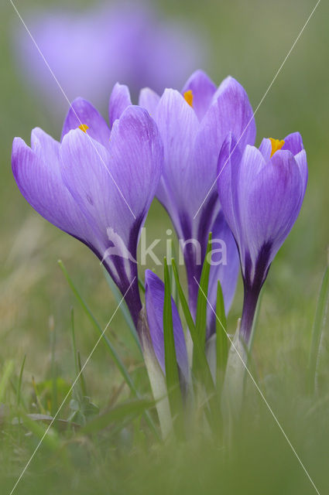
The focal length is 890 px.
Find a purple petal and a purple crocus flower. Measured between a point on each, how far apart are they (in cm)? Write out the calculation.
Purple petal: at (115, 173), depth ~ 23.1 cm
Purple crocus flower: at (197, 165), depth ~ 24.4 cm
Gap in the image plane ~ 2.2 cm
Depth gap = 24.4 - 23.1 = 1.3 cm
Distance = sqrt(gap in the image plane**2 + depth gap**2) = sqrt(2.2**2 + 1.3**2) = 2.6 cm
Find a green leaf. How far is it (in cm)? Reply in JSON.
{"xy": [106, 342], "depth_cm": 25.1}
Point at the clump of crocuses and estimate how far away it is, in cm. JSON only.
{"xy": [194, 200], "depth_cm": 25.1}
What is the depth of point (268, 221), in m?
0.23
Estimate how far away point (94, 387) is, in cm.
30.8
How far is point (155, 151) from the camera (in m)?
0.23
